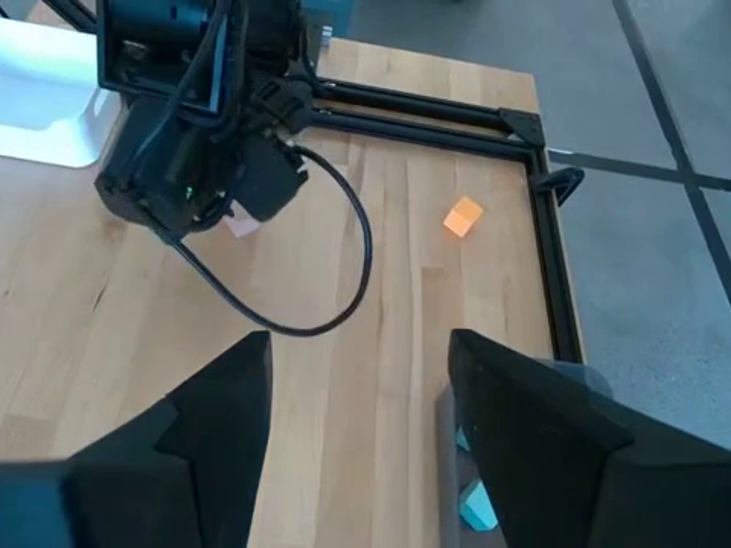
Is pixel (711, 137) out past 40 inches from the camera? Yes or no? Yes.
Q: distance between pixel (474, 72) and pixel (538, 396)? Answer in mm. Approximately 767 millimetres.
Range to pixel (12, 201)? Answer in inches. Approximately 20 inches.
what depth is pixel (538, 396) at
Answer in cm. Approximately 8 centimetres.
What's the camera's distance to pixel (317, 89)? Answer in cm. Approximately 66 centimetres.
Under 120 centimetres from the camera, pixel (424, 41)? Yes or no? No.
